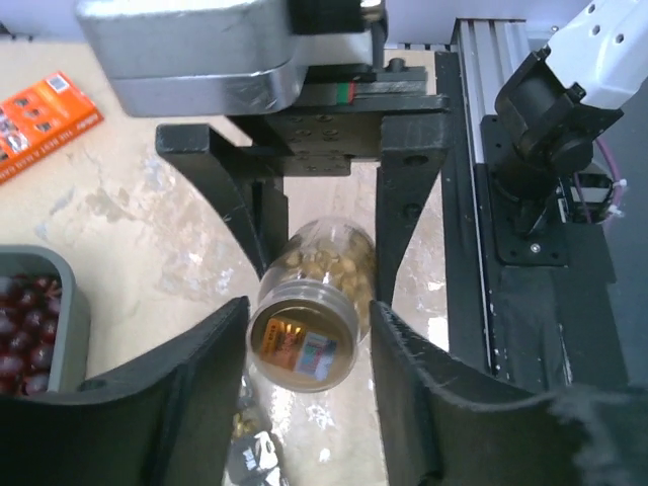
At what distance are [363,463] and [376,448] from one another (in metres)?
0.02

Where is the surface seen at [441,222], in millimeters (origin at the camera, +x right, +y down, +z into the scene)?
(121, -26, 430)

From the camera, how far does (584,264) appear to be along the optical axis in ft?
1.28

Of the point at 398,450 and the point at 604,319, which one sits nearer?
the point at 398,450

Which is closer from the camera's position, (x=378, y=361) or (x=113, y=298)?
(x=378, y=361)

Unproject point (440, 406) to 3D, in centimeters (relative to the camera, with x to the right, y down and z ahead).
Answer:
(1.7, 2.5, 6.2)

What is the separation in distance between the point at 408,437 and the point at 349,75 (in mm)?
107

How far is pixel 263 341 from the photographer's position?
14.0cm

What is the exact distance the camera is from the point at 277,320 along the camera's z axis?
136 mm

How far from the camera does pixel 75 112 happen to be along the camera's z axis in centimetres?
49.5

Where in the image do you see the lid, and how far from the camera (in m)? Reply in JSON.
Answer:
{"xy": [305, 339], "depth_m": 0.137}

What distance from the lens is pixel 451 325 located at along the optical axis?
1.245 ft

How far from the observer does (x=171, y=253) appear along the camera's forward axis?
16.71 inches

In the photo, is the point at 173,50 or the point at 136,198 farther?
the point at 136,198

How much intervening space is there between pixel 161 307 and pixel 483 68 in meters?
0.50

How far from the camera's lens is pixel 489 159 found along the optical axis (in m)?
0.45

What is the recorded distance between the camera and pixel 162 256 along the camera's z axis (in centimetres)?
42.4

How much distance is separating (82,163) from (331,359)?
0.49 m
